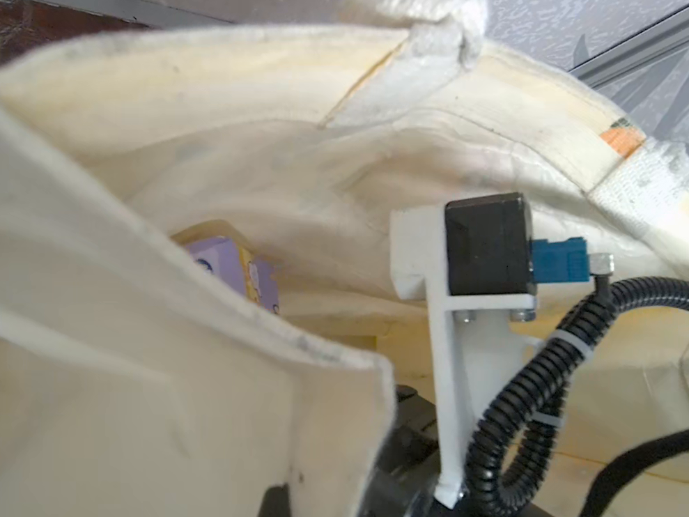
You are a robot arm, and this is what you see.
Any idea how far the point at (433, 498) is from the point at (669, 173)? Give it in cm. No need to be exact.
18 cm
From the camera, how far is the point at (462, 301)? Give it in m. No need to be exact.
0.15 m
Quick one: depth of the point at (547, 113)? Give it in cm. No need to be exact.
20 cm
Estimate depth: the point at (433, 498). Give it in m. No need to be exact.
0.15 m
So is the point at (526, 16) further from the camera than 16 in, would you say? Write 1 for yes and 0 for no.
1
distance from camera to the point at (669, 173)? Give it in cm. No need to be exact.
22 cm
